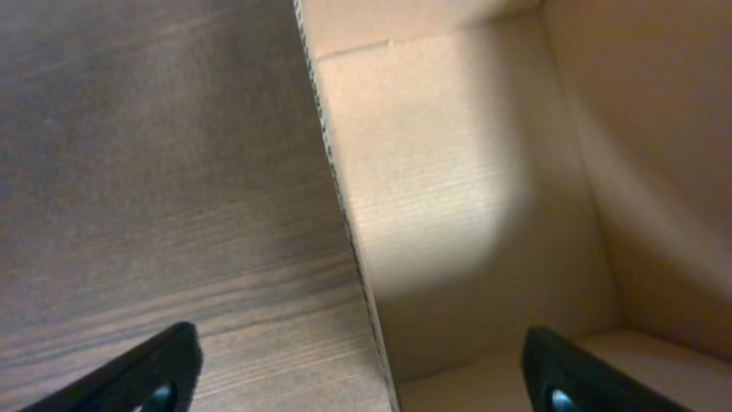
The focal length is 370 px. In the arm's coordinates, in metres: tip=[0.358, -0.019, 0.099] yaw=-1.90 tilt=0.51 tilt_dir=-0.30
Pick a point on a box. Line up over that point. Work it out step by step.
Box: at (527, 124)
Where the gripper would land: (367, 284)
Offset right in the image: about 0.091 m
Offset up in the image: about 0.090 m
Image right, in the arm's axes = (cos(yaw), sin(yaw)) = (cos(-1.90), sin(-1.90)) = (-0.323, -0.946)
Image up, in the arm's axes = (-sin(yaw), cos(yaw)) = (0.946, -0.323)
Move = offset right * image right + offset up * image up = 0.091 * (-0.323, -0.946) + 0.090 * (0.946, -0.323) = (0.056, -0.115) m
Goal = tip + move = (0.358, -0.019) + (0.056, -0.115) = (0.414, -0.134) m
Distance to move = sqrt(0.056^2 + (-0.115)^2) = 0.128 m
Lined up before moving (within 0.02 m)? 0.128 >= 0.02, so no
